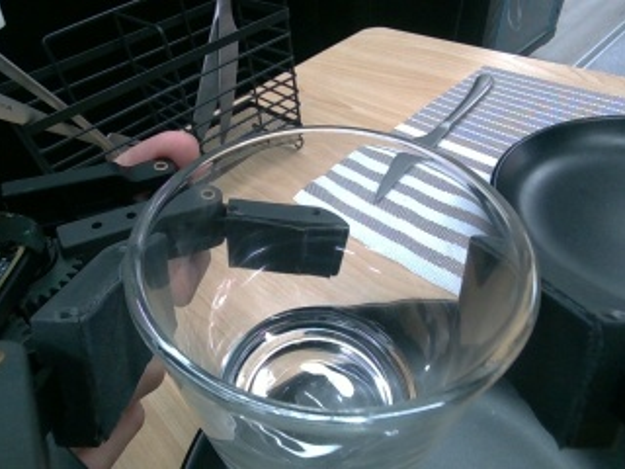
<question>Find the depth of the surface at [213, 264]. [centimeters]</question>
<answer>10.5cm</answer>
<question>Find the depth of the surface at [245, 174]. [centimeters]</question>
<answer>9.9cm</answer>
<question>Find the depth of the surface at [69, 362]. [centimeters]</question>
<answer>6.0cm</answer>
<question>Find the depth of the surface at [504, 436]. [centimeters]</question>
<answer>20.3cm</answer>
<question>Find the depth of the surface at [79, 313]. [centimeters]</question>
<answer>5.9cm</answer>
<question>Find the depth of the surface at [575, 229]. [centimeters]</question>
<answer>29.8cm</answer>
